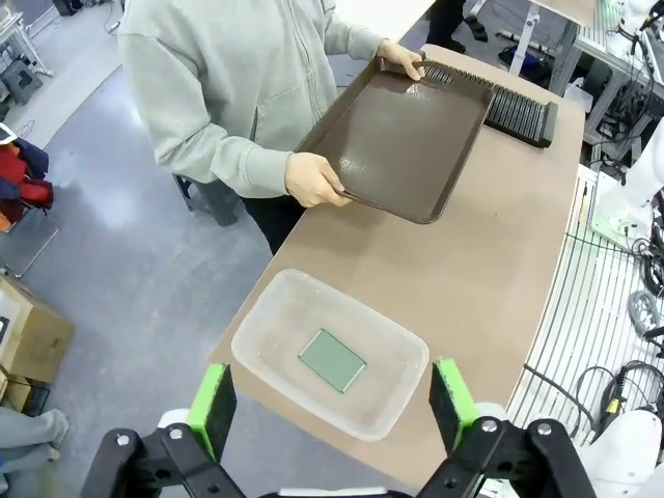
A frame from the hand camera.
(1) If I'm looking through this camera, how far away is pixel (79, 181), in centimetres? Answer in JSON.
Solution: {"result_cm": 215.4}
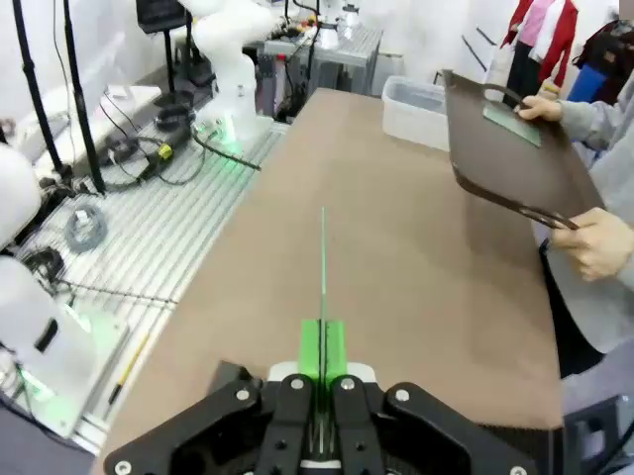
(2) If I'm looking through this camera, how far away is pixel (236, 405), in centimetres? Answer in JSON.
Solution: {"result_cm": 9.2}
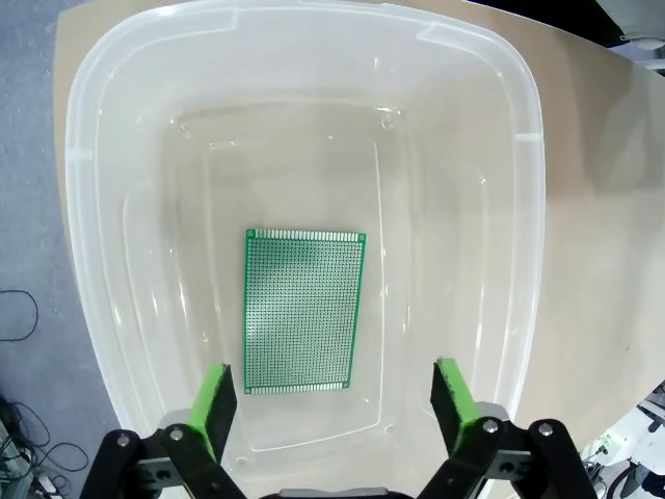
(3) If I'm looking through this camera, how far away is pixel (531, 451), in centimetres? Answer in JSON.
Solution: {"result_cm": 8.8}
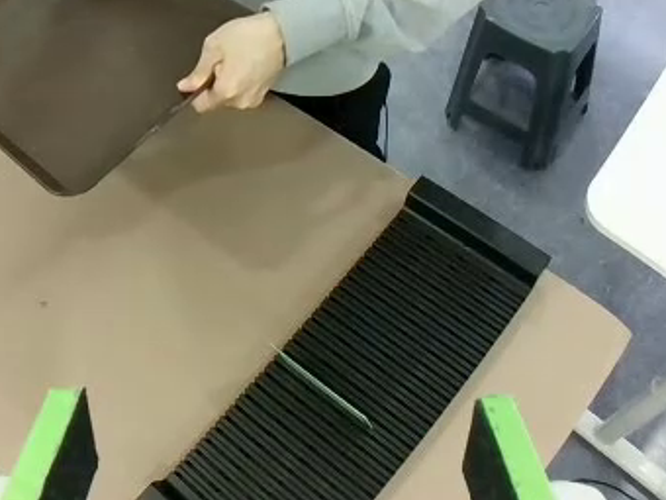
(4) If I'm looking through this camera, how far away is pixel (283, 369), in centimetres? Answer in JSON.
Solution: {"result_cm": 73.5}
